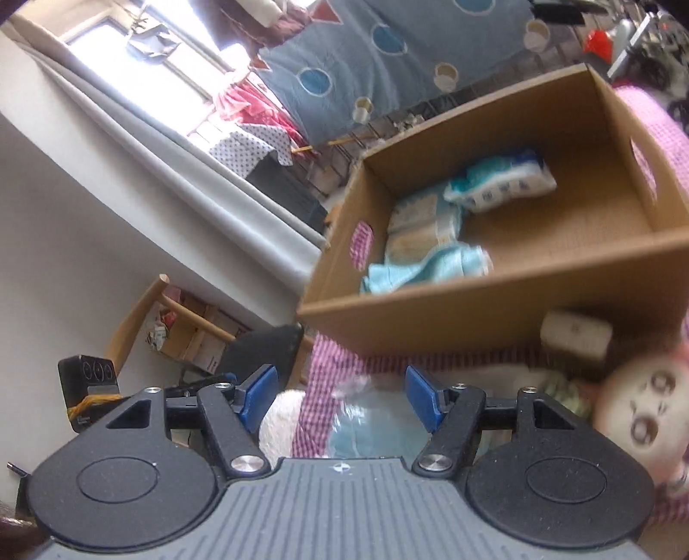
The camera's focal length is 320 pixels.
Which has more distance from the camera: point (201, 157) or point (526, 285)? point (201, 157)
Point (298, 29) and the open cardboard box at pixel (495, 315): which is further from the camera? point (298, 29)
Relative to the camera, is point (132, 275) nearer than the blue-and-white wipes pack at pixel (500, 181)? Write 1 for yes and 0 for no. 0
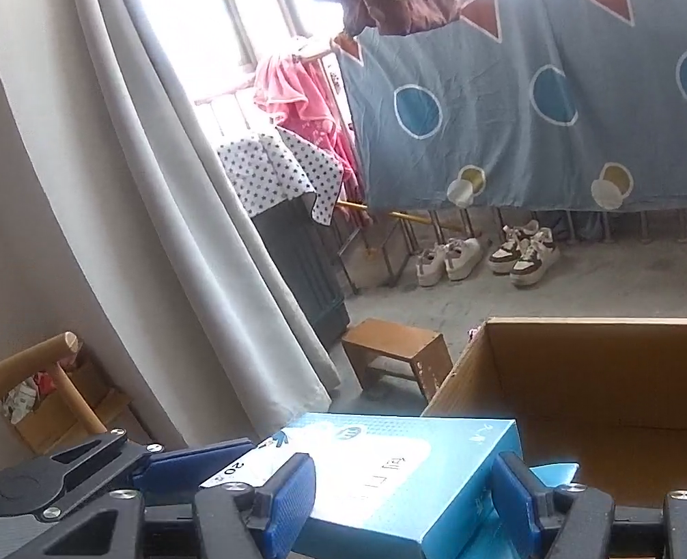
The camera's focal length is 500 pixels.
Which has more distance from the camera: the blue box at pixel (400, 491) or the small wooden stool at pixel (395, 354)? the small wooden stool
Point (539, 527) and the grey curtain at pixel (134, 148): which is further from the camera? the grey curtain at pixel (134, 148)
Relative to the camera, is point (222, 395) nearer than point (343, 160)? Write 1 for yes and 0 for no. 1
